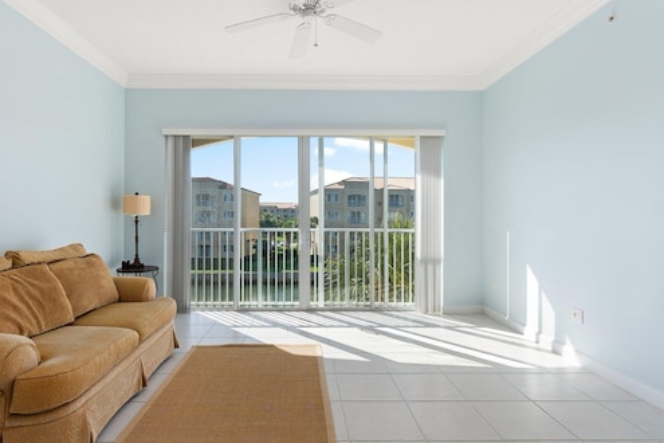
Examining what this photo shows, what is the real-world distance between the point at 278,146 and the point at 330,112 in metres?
0.79

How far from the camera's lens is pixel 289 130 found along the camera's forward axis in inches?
222

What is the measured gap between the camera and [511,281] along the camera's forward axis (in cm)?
507

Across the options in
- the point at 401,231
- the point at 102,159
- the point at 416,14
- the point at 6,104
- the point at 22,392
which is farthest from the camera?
the point at 401,231

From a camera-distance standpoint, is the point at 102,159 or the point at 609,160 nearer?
the point at 609,160

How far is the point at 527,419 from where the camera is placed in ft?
9.43

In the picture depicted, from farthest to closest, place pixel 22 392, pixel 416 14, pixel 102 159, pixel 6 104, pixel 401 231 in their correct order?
1. pixel 401 231
2. pixel 102 159
3. pixel 416 14
4. pixel 6 104
5. pixel 22 392

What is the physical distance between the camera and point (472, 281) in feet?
19.1

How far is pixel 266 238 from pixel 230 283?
2.40 ft

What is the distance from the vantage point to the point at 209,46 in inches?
177

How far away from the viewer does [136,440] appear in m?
2.44

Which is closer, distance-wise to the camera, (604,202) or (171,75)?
(604,202)

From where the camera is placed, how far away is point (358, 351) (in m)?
4.20

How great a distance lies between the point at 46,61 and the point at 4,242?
5.10 ft

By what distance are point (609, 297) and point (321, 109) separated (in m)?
3.56

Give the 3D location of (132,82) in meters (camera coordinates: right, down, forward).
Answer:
(-2.38, -1.65, 5.47)

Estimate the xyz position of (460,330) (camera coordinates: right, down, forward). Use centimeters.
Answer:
(131, 111, 498)

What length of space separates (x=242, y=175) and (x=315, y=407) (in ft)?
11.5

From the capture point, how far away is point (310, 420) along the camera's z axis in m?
2.76

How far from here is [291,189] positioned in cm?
591

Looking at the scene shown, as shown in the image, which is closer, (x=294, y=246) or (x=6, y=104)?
(x=6, y=104)

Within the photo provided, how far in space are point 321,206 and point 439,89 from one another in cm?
199

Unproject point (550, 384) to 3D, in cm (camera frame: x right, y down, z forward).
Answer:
(153, 114, 347)
